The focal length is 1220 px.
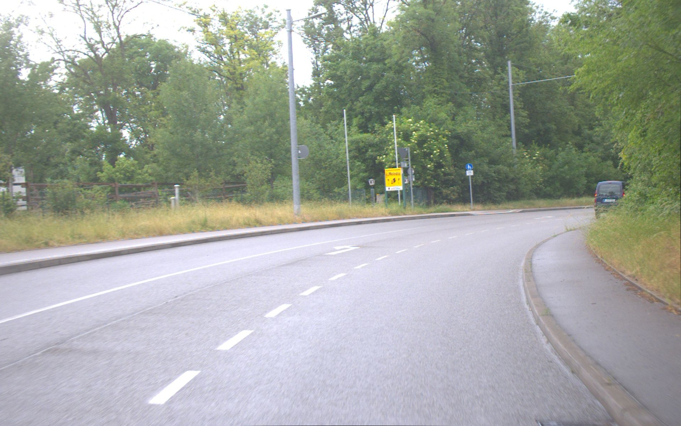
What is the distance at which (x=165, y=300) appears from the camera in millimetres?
16068

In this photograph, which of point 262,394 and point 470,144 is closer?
point 262,394

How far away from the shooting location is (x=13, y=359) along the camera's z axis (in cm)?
1054

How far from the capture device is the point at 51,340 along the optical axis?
1183 centimetres

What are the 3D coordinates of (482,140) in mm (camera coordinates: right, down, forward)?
(9381, -4424, 79070)

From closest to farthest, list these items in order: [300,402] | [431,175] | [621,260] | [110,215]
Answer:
[300,402], [621,260], [110,215], [431,175]

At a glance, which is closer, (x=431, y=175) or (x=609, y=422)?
(x=609, y=422)

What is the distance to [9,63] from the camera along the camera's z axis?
4226cm

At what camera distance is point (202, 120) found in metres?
56.8

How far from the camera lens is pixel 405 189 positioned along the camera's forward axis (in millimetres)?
76825

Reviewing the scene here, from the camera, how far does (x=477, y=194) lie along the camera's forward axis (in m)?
79.2

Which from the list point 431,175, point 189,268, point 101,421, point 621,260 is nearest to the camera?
point 101,421

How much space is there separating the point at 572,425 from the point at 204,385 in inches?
115

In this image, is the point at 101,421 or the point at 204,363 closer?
the point at 101,421

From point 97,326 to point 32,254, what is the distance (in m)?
13.0

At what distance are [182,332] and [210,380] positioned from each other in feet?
10.1

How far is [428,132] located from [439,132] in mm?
1076

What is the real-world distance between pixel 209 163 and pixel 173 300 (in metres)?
41.7

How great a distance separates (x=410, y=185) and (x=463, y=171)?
11.3 meters

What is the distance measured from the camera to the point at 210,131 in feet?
183

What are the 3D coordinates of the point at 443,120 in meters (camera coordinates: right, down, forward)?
(6.59, -5.49, 76.45)

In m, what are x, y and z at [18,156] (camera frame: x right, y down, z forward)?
(-11.16, -1.82, 42.36)

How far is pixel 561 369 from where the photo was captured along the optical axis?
1049 cm
